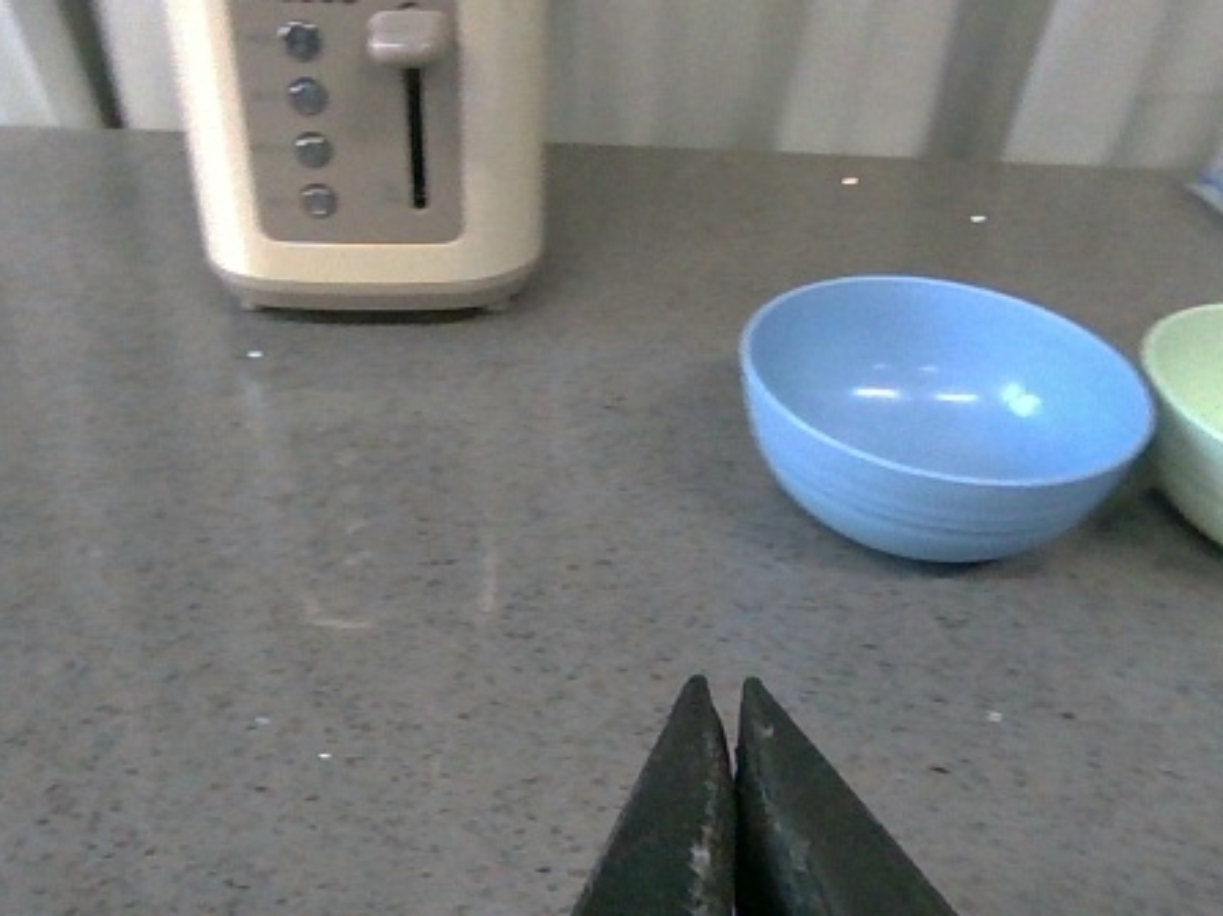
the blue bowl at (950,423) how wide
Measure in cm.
roughly 13.0cm
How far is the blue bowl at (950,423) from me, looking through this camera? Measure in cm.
roughly 42.1cm
